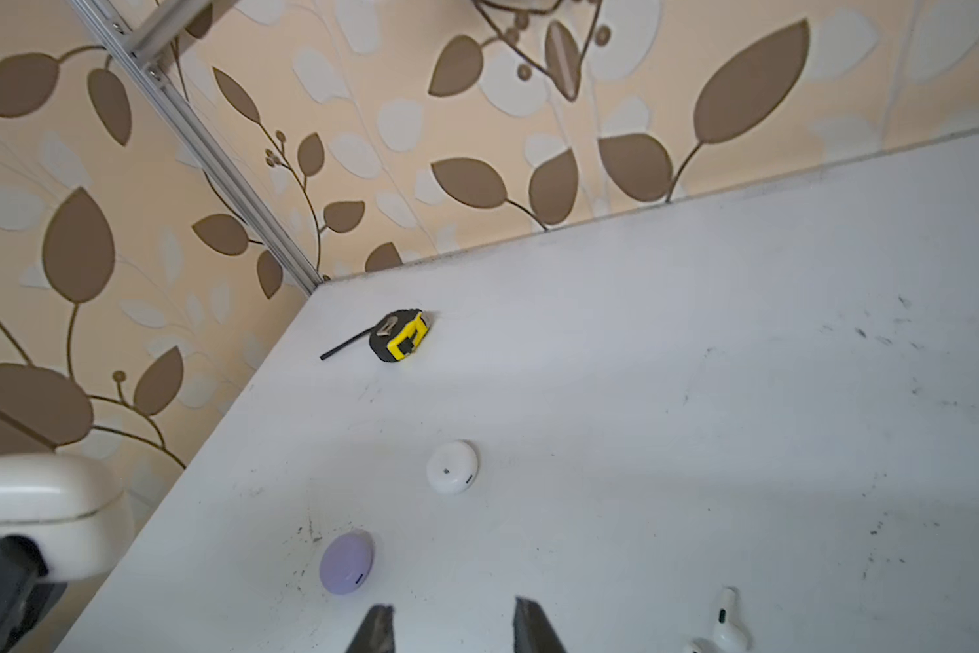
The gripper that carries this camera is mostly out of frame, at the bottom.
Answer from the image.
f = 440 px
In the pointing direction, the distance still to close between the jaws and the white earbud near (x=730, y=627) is 10.3 cm.
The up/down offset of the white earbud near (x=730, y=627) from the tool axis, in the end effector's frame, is 14.0 cm down.
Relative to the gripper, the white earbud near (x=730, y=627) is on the right.
